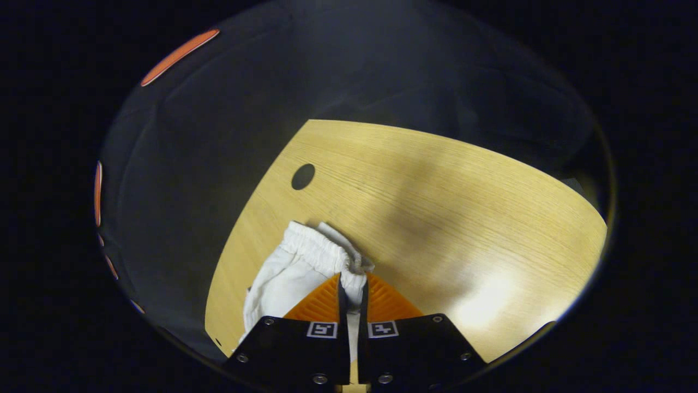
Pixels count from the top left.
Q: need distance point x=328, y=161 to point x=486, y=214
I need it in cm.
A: 25.9
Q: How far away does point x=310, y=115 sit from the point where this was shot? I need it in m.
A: 0.410
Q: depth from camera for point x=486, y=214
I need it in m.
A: 0.150
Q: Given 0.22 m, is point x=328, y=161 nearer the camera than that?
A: no
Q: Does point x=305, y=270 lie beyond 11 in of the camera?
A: no
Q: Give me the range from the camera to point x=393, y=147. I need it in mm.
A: 248
